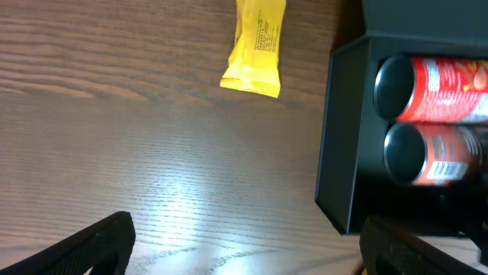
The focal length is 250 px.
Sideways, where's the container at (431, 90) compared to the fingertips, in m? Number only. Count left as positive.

-0.181

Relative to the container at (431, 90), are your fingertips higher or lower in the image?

lower

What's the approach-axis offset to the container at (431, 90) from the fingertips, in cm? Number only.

16.4

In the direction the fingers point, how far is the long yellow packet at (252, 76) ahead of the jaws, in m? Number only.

0.194

